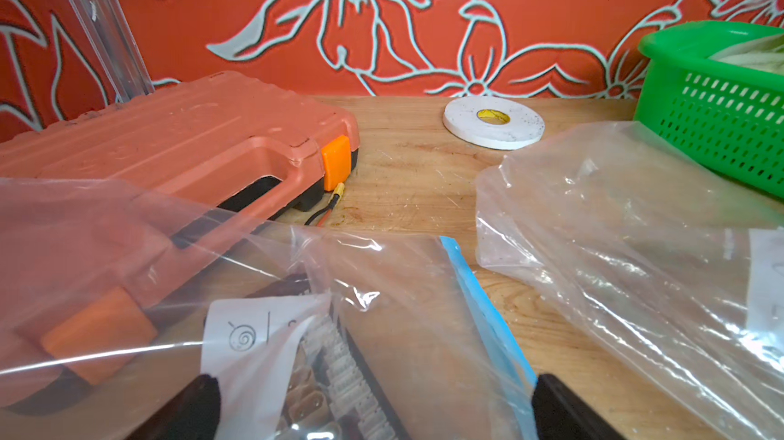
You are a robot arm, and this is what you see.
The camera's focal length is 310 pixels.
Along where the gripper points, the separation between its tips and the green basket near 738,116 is 9.3 in.
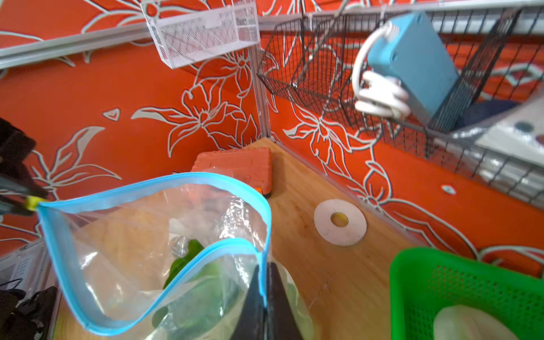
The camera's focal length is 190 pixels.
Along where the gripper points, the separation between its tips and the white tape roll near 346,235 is 10.6 in.
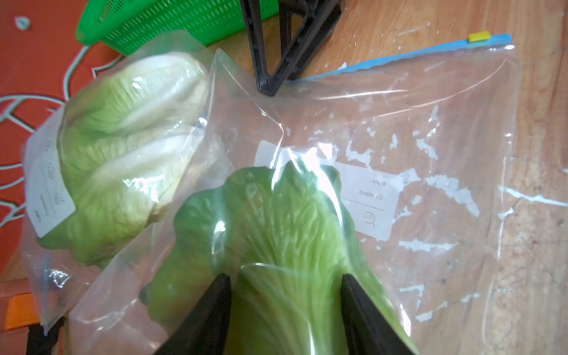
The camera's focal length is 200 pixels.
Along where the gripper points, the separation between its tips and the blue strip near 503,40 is 5.3 in.
